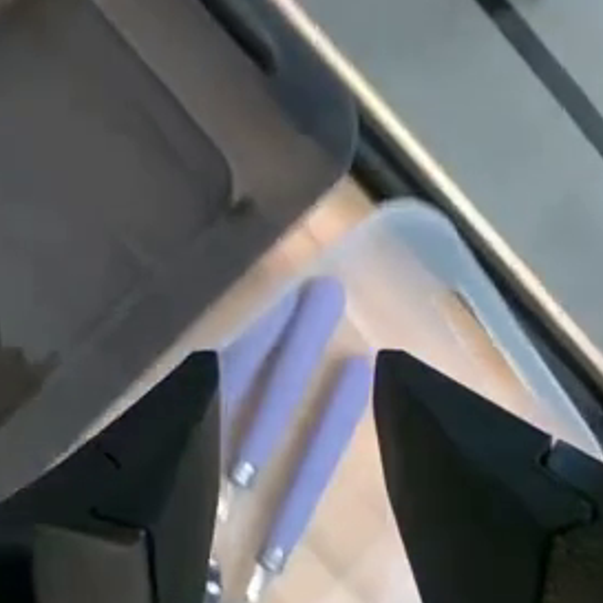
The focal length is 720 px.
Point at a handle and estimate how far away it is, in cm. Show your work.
Location: (345, 407)
Edge pixels: (271, 571), (367, 357)
Apparent size = √((367 - 271)² + (571 - 357)²) = 235 px
True size ≈ 9.5 cm
Depth = focal length · true size / apparent size = 720 · 9.5 / 235 = 29.1 cm
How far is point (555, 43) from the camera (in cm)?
156.4
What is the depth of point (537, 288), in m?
0.344
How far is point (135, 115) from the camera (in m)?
0.289
